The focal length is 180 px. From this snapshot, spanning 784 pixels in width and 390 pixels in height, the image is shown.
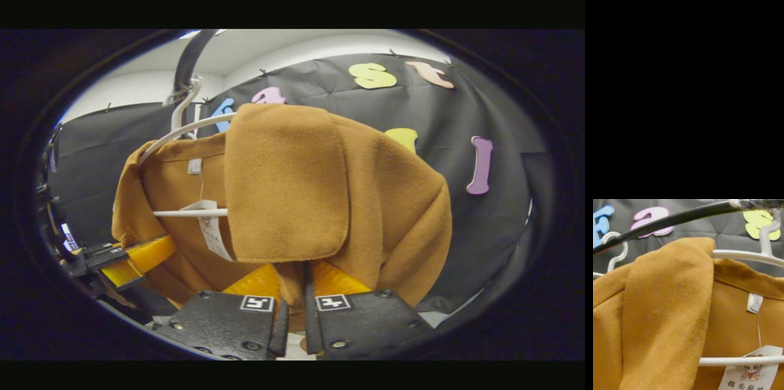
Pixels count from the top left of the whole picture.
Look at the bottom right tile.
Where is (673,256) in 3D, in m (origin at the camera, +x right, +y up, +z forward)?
(-0.009, 0.028, 0.113)

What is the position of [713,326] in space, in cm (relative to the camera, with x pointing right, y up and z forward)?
(2.0, -2.8, 13.9)

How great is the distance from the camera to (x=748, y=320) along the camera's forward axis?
146mm

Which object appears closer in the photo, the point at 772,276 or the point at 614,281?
the point at 614,281

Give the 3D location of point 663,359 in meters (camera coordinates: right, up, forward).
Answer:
(-0.012, -0.037, 0.083)

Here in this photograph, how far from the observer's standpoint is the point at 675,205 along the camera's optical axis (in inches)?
30.81

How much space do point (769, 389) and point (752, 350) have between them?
4.6 cm

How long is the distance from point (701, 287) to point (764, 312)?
0.079 m

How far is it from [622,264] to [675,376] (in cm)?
72.7

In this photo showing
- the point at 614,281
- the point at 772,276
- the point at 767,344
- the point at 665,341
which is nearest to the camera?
the point at 665,341

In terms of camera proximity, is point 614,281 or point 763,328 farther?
point 763,328

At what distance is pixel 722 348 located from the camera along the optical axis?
0.135m

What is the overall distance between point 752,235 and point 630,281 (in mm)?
732

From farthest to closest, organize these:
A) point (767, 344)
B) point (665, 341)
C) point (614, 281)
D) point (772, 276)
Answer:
point (772, 276) → point (767, 344) → point (614, 281) → point (665, 341)

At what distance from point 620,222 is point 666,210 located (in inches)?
9.06

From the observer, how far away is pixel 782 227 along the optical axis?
0.699 meters

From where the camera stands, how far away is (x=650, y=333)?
9.9cm

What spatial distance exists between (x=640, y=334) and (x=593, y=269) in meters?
0.766

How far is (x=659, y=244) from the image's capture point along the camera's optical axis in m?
0.731

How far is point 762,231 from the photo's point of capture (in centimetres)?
14.2

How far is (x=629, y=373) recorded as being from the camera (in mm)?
95

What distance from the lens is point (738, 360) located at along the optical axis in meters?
0.126
